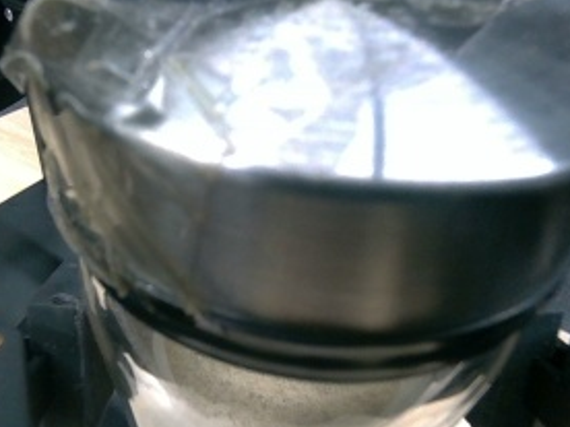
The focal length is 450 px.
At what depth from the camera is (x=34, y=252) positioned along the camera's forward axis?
1.094 ft

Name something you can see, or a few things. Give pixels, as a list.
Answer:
- jar (308, 236)

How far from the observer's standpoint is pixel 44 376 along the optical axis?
65 mm

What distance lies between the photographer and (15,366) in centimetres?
5.8

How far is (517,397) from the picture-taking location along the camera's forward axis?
3.10 inches

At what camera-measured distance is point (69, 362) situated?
2.72 inches

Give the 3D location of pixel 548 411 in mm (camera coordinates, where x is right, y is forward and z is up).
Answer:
(40, 74, -31)

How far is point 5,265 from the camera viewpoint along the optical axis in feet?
1.044

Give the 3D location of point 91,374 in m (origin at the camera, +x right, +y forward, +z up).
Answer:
(-0.033, 0.071, -0.027)

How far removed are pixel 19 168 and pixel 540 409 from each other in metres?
0.468

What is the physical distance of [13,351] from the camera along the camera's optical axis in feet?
0.198

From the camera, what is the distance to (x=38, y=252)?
33.4 centimetres

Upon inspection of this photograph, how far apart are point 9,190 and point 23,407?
41.1 cm
